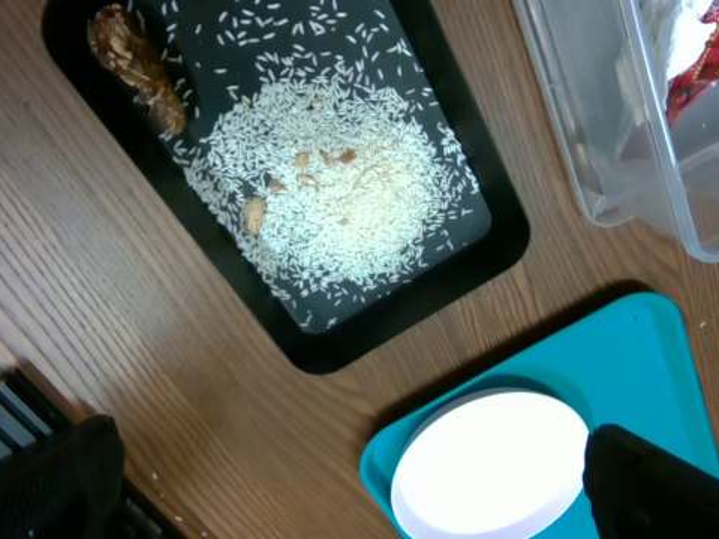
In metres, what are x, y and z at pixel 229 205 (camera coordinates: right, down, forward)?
(-0.085, -0.042, 0.321)

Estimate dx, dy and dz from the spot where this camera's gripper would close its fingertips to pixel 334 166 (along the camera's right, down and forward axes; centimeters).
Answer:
(-1.5, -10.2, 22.7)

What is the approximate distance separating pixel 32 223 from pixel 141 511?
0.249 m

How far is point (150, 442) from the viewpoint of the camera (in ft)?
1.257

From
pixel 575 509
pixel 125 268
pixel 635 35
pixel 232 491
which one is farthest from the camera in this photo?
pixel 575 509

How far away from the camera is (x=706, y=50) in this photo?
0.301m

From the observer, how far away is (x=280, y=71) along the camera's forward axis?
29.5 centimetres

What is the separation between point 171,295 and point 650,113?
12.23 inches

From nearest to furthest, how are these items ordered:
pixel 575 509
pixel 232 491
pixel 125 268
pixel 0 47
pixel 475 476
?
pixel 0 47 < pixel 125 268 < pixel 232 491 < pixel 475 476 < pixel 575 509

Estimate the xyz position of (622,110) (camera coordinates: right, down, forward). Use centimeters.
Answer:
(16.6, -10.1, 30.7)

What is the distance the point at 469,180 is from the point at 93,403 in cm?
32.2

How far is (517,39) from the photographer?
1.030 ft

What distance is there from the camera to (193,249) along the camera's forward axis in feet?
1.083

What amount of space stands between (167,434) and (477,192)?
30.3cm

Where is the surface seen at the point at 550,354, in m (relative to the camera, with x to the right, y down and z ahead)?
(0.163, 0.072, 0.415)

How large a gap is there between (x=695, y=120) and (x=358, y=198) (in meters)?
0.257

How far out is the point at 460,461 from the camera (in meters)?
0.440

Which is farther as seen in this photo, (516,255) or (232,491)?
(232,491)

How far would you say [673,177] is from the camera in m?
0.256

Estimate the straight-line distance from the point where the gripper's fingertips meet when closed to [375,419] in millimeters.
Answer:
332

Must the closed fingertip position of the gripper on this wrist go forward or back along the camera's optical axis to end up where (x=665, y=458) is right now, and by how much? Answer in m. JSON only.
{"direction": "back", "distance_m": 0.019}

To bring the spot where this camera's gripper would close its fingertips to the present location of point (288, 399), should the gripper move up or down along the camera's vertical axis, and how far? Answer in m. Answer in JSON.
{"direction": "down", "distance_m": 0.070}

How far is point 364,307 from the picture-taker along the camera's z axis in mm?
367

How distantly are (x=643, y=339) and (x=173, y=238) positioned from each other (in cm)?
39.8

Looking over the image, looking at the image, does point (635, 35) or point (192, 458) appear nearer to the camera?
point (635, 35)

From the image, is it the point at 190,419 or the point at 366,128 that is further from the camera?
the point at 190,419

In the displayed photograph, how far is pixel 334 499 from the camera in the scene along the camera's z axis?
1.440 ft
